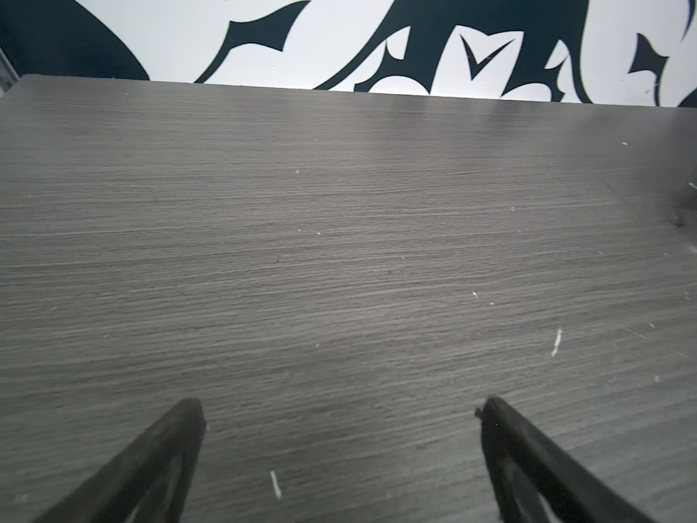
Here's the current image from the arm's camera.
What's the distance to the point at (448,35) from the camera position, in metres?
Roughly 0.391 m.

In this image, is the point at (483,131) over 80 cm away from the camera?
Nope.

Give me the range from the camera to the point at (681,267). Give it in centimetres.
Roughly 26.3 cm.

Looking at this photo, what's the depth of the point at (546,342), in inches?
Roughly 7.8 in.

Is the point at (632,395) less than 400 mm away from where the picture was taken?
Yep.

